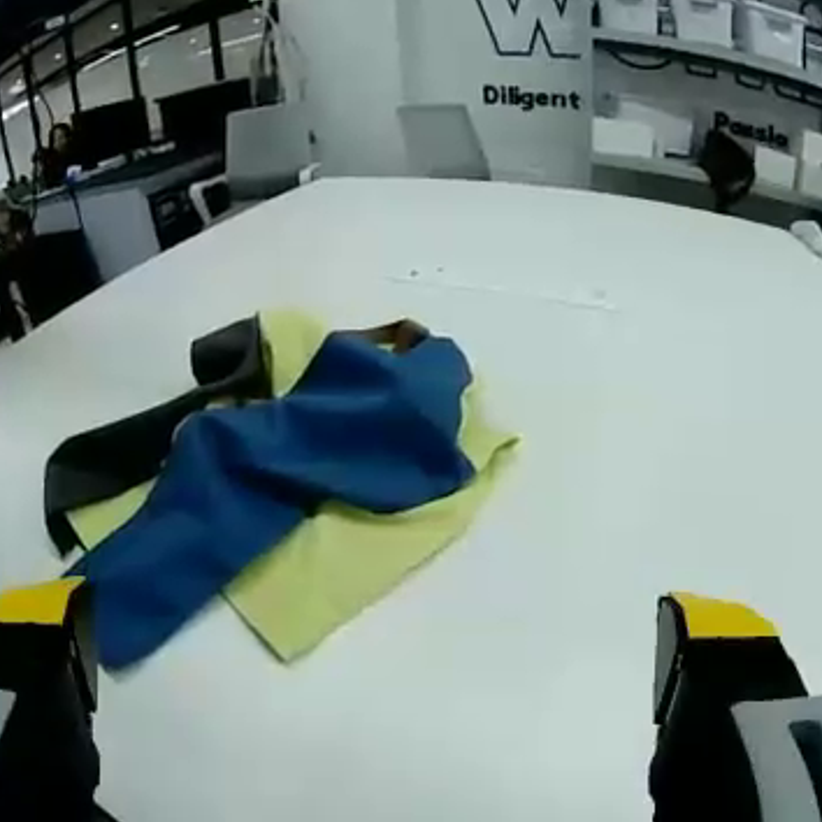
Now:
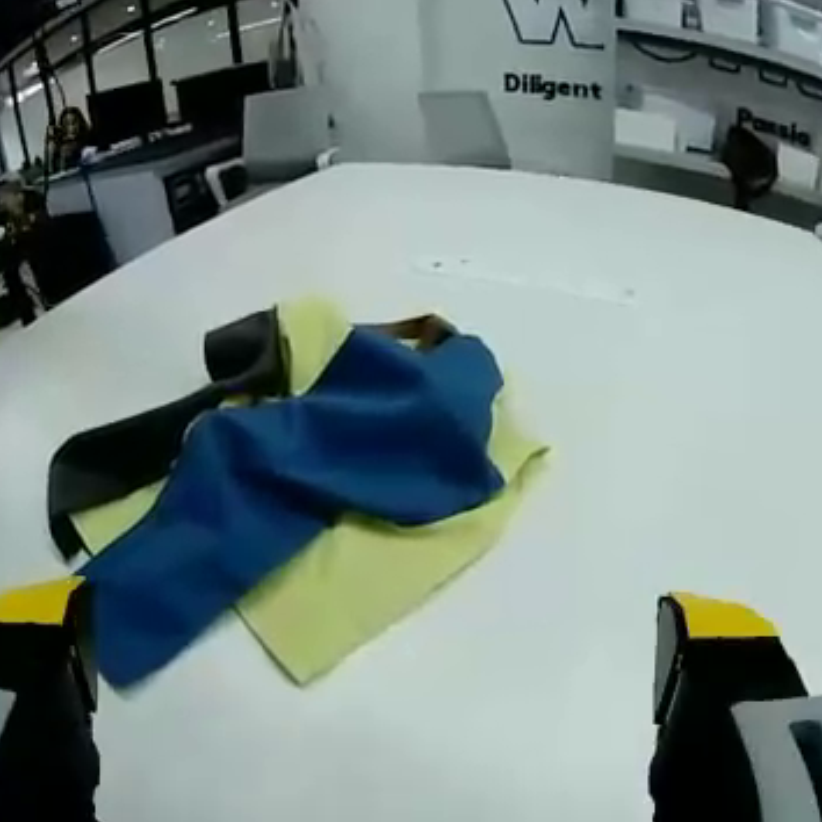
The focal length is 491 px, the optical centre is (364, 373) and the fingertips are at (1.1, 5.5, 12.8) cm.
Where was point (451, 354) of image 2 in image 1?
[424, 354]
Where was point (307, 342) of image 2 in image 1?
[288, 347]
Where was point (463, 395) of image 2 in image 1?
[433, 391]
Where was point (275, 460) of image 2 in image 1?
[258, 456]
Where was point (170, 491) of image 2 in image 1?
[161, 487]
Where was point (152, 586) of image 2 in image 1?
[145, 575]
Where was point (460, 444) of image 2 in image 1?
[432, 437]
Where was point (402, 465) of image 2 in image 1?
[378, 458]
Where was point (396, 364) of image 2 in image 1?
[371, 365]
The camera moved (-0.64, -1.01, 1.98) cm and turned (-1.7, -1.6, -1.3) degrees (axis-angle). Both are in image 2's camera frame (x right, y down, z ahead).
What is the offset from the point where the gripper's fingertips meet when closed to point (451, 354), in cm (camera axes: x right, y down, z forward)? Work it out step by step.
In image 1: (424, 354)
Lens distortion: small
Without the rotation = (424, 354) rotated by (1.7, 1.6, 1.3) degrees = (439, 341)
Parallax in y = 341 - 354 = -13 px
Pixels from centre = 341 - 373 = -32 px
Depth = (focal length * move down - pixels from centre * move ahead) / parallax = (491 * (-1.01) - (-32) * 1.98) / (-13) = (-495.91 - (-63.36)) / (-13) = -432.55 / (-13) = 33.3 cm
Right of the camera = (x - centre x) * depth / focal length = (451 - 364) * 33.3 / 491 = 5.9 cm
Down from the camera = (y - centre y) * depth / focal length = (354 - 373) * 33.3 / 491 = -1.3 cm
Offset = (right, down, depth) - fingertips = (5.9, -1.3, 33.3) - (1.1, 5.5, 12.8) = (4.8, -6.8, 20.5) cm
Would the fingertips close on that exact spot? no
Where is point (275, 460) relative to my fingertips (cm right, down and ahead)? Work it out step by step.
In image 1: (258, 456)
Lens distortion: small
Without the rotation = (258, 456) rotated by (1.7, 1.6, 1.3) degrees = (271, 438)
Parallax in y = 438 - 460 = -22 px
Pixels from centre = 438 - 373 = 65 px
Depth = (focal length * move down - pixels from centre * move ahead) / parallax = (491 * (-1.01) - 65 * 1.98) / (-22) = (-495.91 - 128.7) / (-22) = -624.61 / (-22) = 28.4 cm
Right of the camera: about -5.3 cm
Down from the camera: about 5.2 cm
Offset = (right, down, depth) - fingertips = (-5.3, 5.2, 28.4) - (1.1, 5.5, 12.8) = (-6.4, -0.3, 15.6) cm
Would the fingertips close on that exact spot? no
